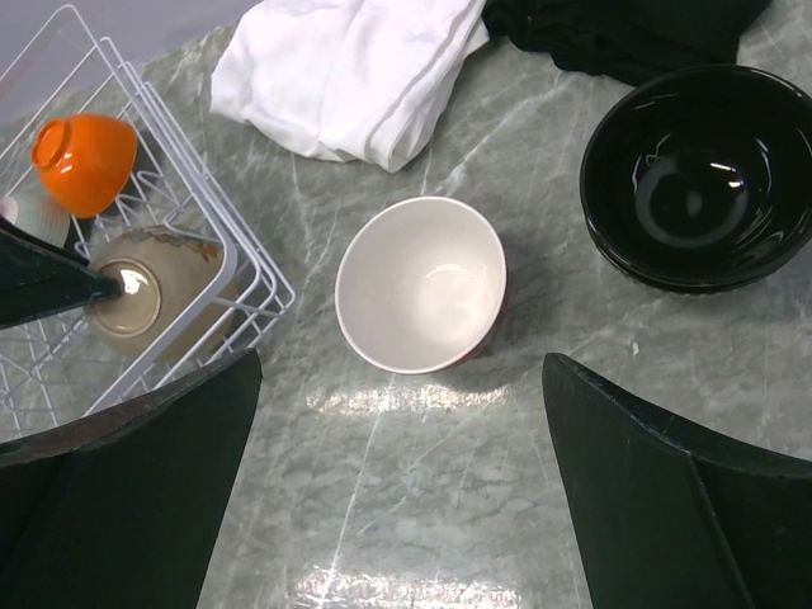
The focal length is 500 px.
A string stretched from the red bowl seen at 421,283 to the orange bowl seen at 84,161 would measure 0.377 m.
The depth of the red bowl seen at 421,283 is 0.373 m.
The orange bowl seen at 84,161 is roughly 0.102 m across.
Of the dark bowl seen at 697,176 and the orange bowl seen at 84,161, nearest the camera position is the dark bowl.
